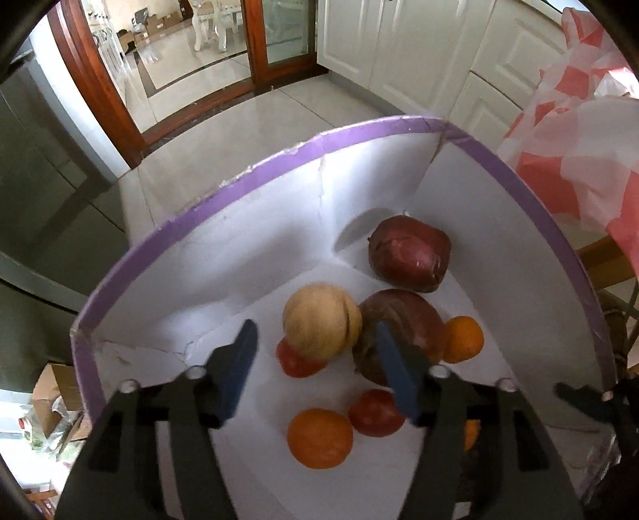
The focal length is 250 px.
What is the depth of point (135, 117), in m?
1.030
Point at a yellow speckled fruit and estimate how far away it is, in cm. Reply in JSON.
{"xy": [322, 318], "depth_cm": 12.7}
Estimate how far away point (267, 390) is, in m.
0.167
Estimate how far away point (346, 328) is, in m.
0.132
